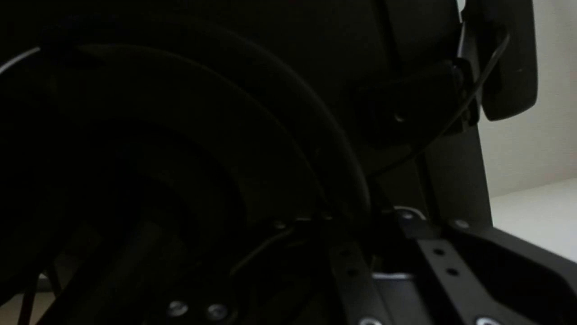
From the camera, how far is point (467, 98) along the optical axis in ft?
0.567

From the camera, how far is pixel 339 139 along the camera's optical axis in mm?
140

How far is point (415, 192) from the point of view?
237 millimetres

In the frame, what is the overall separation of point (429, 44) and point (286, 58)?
0.278ft

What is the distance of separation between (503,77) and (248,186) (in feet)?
0.565

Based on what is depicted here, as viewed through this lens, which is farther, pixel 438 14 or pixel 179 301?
pixel 438 14

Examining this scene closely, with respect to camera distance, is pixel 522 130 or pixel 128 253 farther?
pixel 522 130

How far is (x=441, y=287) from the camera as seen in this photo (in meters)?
0.081

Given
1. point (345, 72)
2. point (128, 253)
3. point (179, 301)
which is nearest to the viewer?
point (179, 301)

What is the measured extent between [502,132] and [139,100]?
2038mm

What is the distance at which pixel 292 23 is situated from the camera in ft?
0.575

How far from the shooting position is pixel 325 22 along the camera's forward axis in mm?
177

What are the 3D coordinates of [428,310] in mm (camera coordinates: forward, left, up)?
(84, -35, -37)

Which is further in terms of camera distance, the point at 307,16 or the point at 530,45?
the point at 530,45

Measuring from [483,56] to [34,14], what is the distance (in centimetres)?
25.6

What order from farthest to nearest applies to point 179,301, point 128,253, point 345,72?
point 345,72
point 128,253
point 179,301

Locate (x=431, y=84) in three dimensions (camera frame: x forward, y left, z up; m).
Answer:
(0.171, -0.074, 0.041)

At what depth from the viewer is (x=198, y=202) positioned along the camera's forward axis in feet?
0.641

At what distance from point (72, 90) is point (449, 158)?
236 mm

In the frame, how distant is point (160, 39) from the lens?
0.449 feet

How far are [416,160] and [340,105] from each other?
0.070 metres

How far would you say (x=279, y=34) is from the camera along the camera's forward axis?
6.96 inches

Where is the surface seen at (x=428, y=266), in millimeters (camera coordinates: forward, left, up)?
(91, -39, -28)
